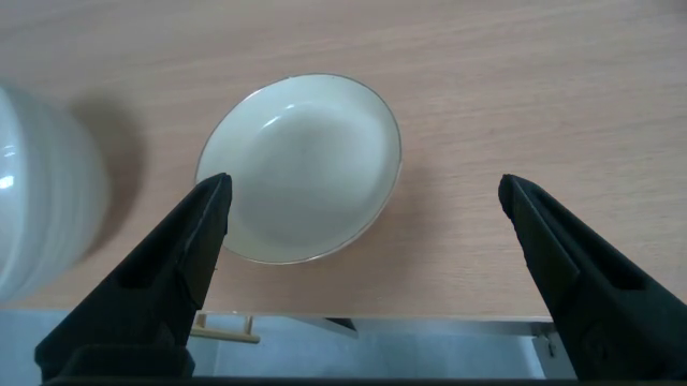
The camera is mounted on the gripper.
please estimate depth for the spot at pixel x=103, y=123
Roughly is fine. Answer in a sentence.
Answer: The z-distance from the camera to the spot at pixel x=103, y=123 is 0.34 m.
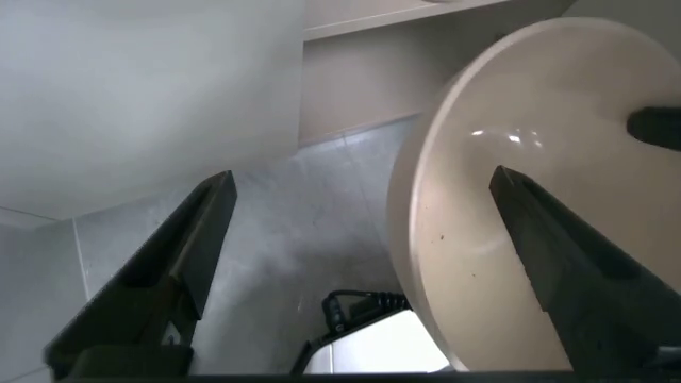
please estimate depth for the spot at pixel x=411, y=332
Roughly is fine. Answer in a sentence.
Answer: The z-distance from the camera to the spot at pixel x=411, y=332 is 0.50 m.
